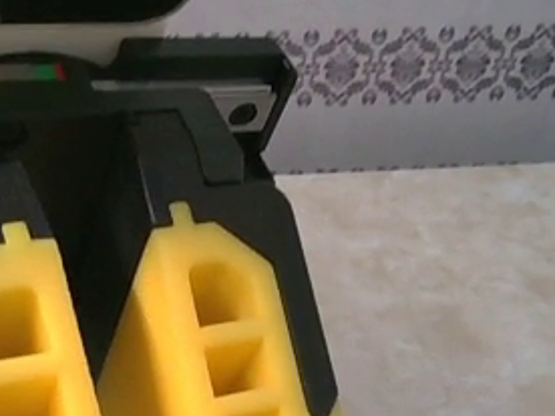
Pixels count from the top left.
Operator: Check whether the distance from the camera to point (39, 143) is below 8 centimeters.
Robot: no
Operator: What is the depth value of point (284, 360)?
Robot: 12.2 centimeters
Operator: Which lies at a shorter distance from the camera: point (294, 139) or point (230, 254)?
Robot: point (230, 254)
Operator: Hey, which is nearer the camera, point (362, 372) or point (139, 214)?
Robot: point (139, 214)
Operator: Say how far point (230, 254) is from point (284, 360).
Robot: 1.9 centimeters
